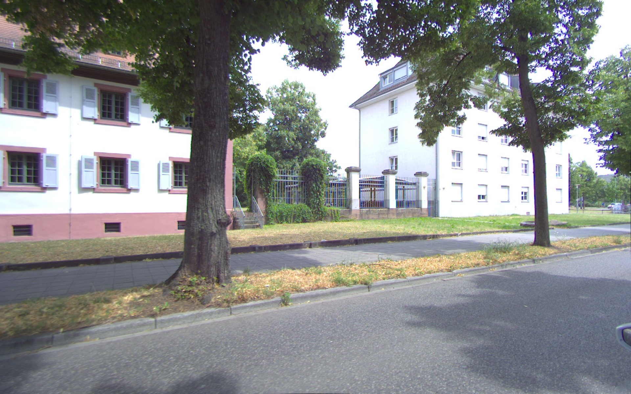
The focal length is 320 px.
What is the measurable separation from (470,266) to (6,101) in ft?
58.5

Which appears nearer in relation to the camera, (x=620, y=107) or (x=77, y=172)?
(x=77, y=172)

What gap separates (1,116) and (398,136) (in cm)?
2691

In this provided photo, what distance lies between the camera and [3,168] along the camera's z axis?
12956 mm

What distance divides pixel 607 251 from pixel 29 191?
2130 cm

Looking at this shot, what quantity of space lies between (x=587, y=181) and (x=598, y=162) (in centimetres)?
7491

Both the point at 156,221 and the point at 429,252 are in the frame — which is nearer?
the point at 429,252

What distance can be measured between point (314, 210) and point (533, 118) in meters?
12.7

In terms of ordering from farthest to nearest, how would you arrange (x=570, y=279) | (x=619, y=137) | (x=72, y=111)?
(x=619, y=137)
(x=72, y=111)
(x=570, y=279)

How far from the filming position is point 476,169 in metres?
29.6

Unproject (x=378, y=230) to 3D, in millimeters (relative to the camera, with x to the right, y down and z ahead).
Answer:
(2600, 1304, 13923)

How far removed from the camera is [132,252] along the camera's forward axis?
746 centimetres

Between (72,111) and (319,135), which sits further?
(319,135)

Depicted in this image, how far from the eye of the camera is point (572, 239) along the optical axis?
11.9 meters

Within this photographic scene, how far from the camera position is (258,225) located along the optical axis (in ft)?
52.5

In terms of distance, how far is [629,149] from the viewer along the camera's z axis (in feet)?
50.4

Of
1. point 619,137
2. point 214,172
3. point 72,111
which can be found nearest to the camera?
point 214,172

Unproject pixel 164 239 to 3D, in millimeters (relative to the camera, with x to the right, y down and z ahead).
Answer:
(-4793, 1217, 10108)

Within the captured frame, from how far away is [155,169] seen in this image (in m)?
15.8

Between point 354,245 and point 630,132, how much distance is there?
14930mm

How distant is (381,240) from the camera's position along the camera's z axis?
36.3 feet

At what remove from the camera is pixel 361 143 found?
115ft

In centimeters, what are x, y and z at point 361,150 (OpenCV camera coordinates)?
(470, -517, 3526)
